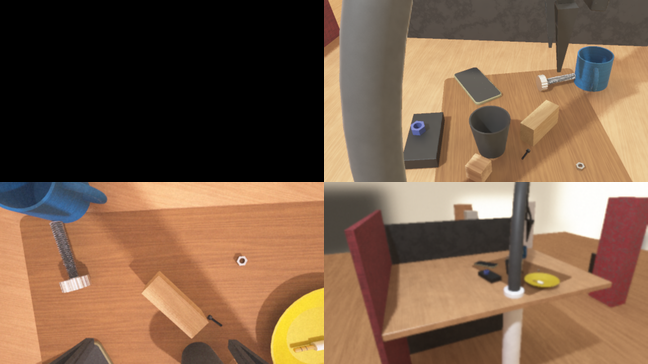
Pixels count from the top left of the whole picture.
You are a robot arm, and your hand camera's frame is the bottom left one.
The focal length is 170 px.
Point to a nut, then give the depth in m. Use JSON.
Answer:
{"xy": [243, 261], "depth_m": 0.245}

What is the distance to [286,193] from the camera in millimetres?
237

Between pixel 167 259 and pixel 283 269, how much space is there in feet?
0.565

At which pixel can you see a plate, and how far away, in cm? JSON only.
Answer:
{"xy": [300, 331], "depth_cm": 25.9}

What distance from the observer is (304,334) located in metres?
0.260

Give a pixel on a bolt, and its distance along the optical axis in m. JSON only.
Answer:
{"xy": [211, 317], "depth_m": 0.254}

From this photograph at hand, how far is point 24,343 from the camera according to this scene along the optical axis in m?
0.274

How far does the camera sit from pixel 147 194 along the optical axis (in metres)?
0.239

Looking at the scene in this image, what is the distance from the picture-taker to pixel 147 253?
24.8cm

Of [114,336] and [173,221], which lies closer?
[173,221]

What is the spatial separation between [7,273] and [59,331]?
4.64 inches

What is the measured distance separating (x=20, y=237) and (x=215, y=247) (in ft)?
0.941

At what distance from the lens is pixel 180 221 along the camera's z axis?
9.49 inches

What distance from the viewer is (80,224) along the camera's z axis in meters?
0.243

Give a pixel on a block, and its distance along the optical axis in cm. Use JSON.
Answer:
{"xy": [174, 304], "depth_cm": 21.2}

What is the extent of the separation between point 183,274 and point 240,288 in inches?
3.47

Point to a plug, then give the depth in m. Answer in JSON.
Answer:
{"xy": [311, 347], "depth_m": 0.254}

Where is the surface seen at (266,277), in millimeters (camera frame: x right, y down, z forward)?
(157, 7, 252)

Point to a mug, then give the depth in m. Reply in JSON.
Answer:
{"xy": [54, 201], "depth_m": 0.175}

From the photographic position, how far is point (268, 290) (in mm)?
255

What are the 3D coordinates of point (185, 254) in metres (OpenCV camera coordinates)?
(0.034, -0.027, 0.248)
